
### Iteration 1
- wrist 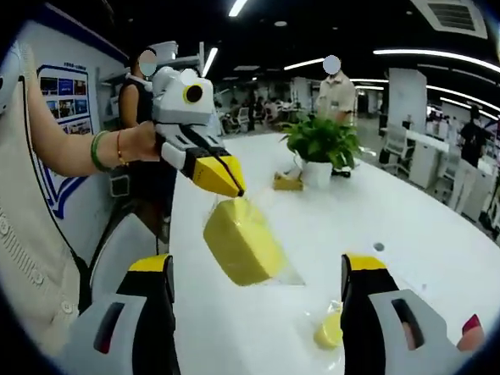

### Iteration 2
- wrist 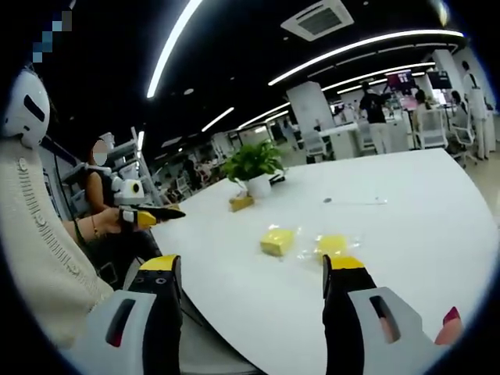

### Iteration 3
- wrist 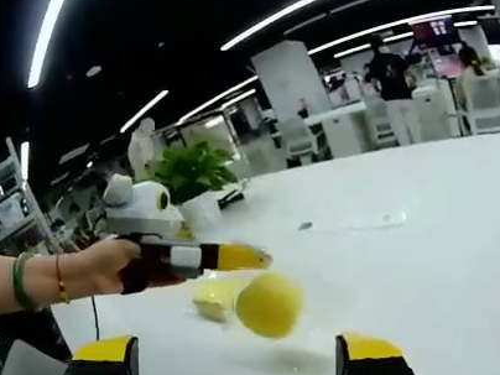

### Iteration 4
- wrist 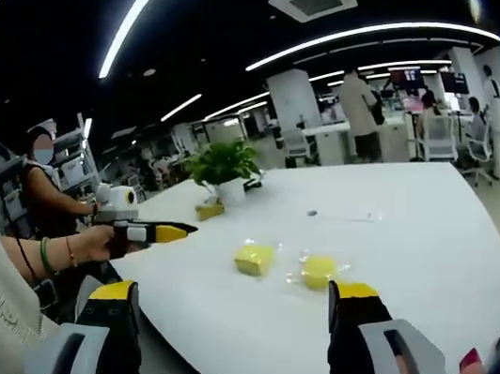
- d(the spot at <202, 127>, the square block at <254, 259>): 224.6 in
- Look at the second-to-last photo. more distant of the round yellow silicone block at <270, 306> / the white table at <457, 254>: the white table
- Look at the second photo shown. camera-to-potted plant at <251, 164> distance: 35.6 in
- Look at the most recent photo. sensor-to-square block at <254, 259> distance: 18.8 in
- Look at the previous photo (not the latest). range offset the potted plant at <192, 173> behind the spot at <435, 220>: 18.6 in
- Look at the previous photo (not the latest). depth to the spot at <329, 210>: 27.1 in
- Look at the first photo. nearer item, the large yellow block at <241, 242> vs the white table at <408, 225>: the large yellow block
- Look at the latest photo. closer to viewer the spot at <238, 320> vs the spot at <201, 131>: the spot at <238, 320>
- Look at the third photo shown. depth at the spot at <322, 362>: 10.6 in
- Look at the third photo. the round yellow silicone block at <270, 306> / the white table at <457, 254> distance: 13.0 in
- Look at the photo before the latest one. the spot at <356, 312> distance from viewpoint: 12.9 in
